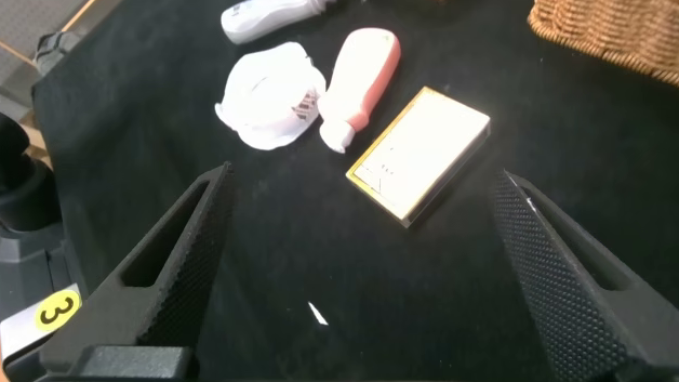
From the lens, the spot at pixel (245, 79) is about 34.9cm away.
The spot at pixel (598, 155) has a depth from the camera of 22.3cm.
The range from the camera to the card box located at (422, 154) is 25.6cm.
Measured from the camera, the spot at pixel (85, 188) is 43.9cm away.
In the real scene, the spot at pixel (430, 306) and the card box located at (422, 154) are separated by 10.6cm, point to point.
